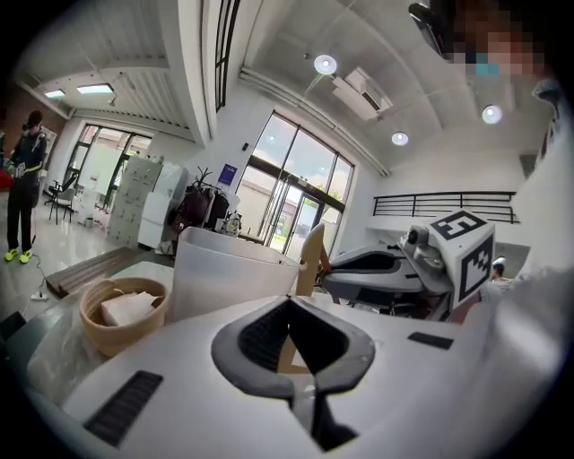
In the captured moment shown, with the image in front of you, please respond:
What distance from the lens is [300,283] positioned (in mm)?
142

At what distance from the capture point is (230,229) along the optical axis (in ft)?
8.89

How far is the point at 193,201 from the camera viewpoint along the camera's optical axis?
2004 mm

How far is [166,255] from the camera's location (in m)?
1.99

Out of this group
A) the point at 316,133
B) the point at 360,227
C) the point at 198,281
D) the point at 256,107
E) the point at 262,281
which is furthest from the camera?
the point at 360,227

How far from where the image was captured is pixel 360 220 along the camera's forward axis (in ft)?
15.54

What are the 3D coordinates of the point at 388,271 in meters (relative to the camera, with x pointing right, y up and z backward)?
(0.107, -0.045, -0.119)

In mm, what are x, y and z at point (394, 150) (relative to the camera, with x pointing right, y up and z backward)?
(4543, 3296, -4351)

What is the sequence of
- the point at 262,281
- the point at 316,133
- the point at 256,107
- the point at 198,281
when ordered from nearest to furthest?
the point at 198,281, the point at 262,281, the point at 256,107, the point at 316,133

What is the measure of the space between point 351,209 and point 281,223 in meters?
2.57

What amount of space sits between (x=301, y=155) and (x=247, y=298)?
4.39 meters

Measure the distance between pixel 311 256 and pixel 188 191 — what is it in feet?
8.65

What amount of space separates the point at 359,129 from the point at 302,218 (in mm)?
4158

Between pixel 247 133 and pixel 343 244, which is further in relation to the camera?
pixel 343 244

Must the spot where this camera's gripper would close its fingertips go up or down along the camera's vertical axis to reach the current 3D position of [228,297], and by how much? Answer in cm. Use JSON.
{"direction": "down", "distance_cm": 12.4}

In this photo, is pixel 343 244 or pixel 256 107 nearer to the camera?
pixel 256 107

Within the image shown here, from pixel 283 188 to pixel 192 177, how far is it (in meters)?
2.17

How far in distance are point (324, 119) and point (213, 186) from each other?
3796mm

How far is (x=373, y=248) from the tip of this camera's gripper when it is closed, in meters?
0.13

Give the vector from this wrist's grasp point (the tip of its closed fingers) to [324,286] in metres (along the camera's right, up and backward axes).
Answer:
(0.034, -0.011, -0.030)

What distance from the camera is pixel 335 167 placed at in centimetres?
451.0

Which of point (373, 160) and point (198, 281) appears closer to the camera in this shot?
point (198, 281)

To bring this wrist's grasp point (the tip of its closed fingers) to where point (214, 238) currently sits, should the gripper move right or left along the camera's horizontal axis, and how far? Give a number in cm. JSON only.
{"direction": "left", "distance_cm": 28.3}

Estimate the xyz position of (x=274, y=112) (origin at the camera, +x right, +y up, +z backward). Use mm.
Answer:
(-346, 3605, -3461)

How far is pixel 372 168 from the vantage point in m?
4.92

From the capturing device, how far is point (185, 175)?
7.749 feet

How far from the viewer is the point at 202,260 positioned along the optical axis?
26.7cm
